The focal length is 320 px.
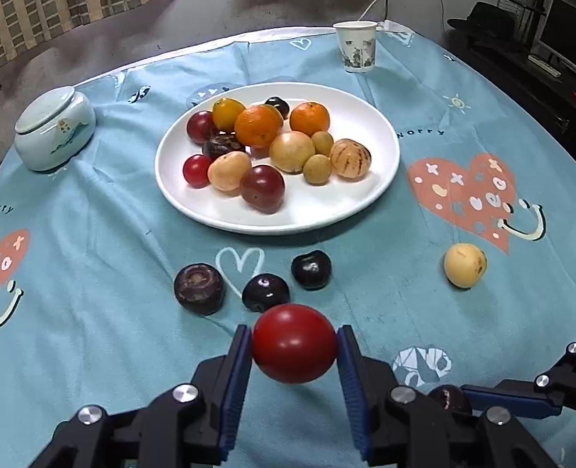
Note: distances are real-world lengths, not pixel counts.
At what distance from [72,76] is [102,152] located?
843mm

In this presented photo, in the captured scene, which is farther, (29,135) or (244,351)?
(29,135)

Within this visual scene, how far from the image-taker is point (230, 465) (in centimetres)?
17.2

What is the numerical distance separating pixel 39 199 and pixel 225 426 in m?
0.420

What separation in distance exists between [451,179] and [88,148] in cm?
47.8

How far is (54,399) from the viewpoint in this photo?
0.190m

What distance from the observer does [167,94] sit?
0.452 m

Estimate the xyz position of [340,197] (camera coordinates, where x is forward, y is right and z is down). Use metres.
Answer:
(0.303, 0.049, -0.035)

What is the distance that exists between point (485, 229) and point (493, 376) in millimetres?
151

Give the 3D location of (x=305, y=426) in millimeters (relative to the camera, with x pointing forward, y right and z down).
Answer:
(189, 11, 129)

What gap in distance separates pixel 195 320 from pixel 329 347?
0.158 metres

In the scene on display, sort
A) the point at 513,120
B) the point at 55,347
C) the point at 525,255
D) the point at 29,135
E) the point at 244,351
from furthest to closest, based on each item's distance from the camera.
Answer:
the point at 513,120
the point at 29,135
the point at 525,255
the point at 55,347
the point at 244,351

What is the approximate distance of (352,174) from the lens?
0.989 ft

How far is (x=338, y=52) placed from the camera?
0.518m

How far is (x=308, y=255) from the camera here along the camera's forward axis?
0.252 metres

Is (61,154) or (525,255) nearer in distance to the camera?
(525,255)

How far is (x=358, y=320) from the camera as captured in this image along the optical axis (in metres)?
0.237

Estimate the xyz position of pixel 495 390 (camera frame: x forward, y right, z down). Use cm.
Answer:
(12.3, 10.5, 7.7)

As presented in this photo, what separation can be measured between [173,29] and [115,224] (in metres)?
0.932

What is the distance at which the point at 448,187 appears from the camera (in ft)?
1.035

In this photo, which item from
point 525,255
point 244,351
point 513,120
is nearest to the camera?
point 244,351

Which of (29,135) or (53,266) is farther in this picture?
(29,135)

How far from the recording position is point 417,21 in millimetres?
1045
